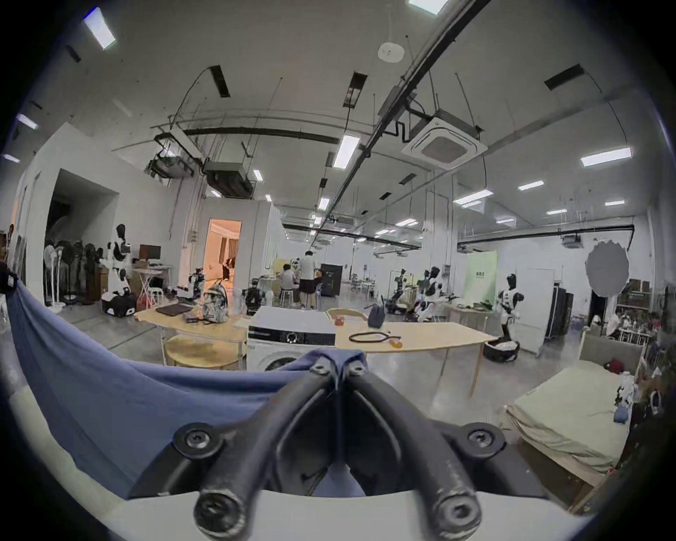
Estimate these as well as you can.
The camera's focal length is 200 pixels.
**Let me know the depth of pixel (453,142). Report lengths in cm.**
224 cm.

**Less than 200 cm between the lens and pixel (402,159)? Return a boolean.**
False

**If I'm looking through this camera, how far away is pixel (264,310), in cm?**
161 cm.

